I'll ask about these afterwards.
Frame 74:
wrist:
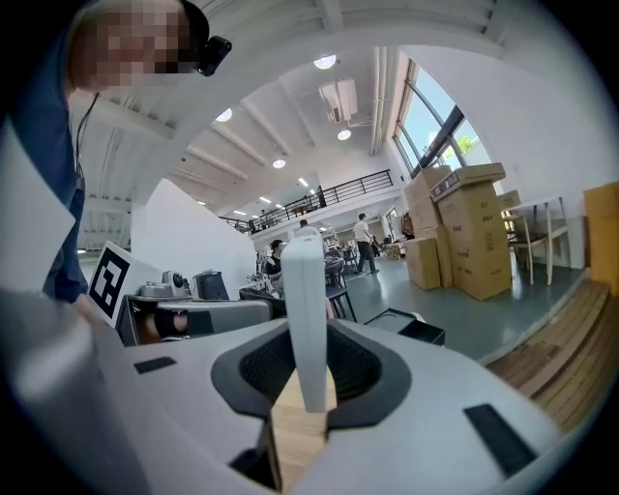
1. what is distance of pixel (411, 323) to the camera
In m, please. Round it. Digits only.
0.4
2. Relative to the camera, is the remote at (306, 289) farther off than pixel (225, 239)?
no
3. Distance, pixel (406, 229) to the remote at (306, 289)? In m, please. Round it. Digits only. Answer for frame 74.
5.4
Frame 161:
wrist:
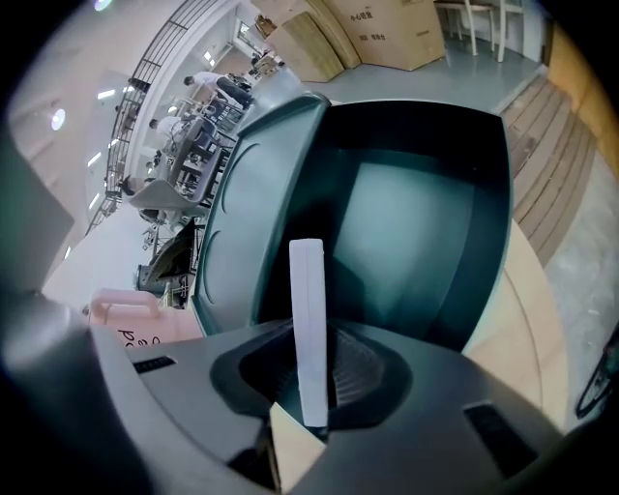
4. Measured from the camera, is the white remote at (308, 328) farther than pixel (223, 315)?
no
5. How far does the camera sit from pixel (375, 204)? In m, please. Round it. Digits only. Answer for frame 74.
5.8
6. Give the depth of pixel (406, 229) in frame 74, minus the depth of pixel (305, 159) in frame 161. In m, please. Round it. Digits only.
4.3
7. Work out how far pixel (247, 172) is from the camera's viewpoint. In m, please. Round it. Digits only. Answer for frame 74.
6.2
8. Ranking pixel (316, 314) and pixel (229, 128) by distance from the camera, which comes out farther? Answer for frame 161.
pixel (229, 128)
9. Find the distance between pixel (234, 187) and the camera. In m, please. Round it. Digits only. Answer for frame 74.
6.7
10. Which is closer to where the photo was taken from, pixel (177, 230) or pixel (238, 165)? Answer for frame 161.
pixel (238, 165)
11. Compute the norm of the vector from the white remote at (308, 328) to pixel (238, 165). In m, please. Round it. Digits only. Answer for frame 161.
0.2
